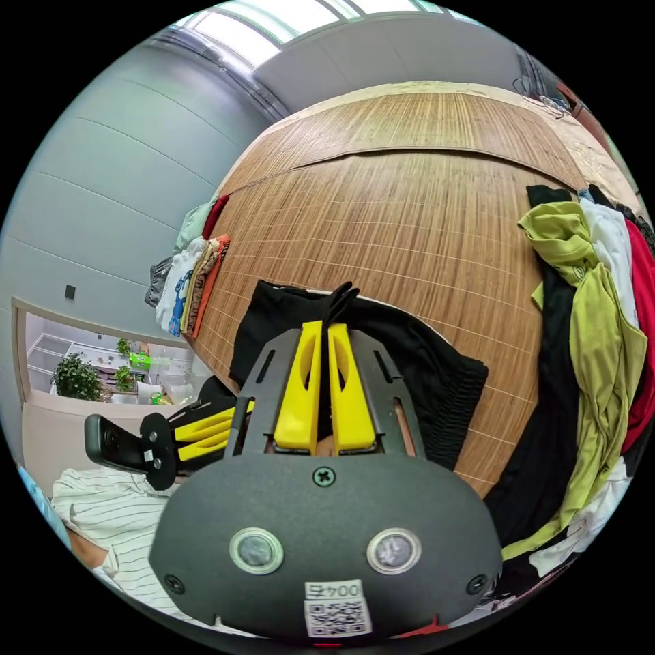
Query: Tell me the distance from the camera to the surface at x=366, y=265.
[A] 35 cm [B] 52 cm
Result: A
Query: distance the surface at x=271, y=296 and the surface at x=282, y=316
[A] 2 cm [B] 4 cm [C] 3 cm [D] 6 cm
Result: D
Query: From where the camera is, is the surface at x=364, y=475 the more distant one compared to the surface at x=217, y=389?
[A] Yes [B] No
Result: B
